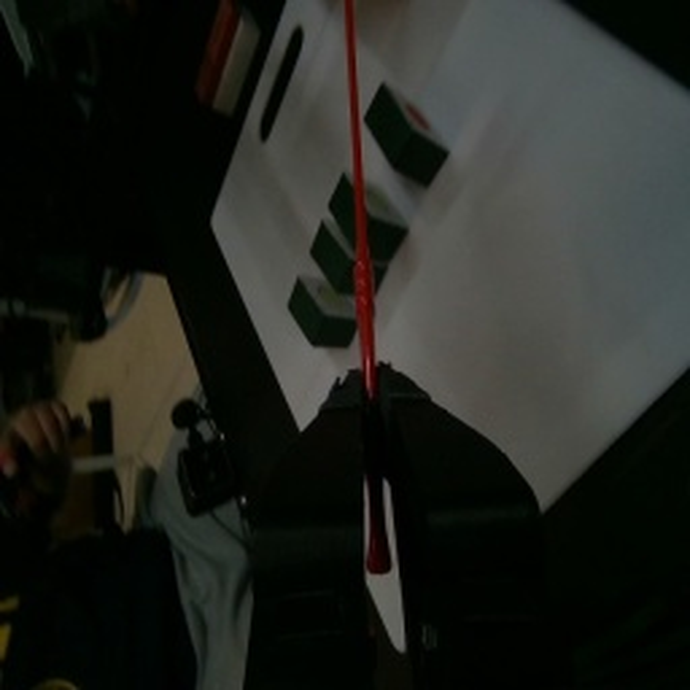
Answer this for the image: the point at 370,44 closer to the camera than the point at 243,572? Yes or no? Answer: Yes.
Using depth, how far is the board located at 537,297 from the point at 510,429? Answer: Around 5.0 centimetres.
Guess how far the board located at 537,297 is from the lens. Answer: Around 20.1 centimetres.
In this picture, how far from the camera is the point at 332,378? Answer: Around 30.0 centimetres.
Compute the depth of the point at 260,281 in camera coordinates. Answer: Around 36.9 centimetres.
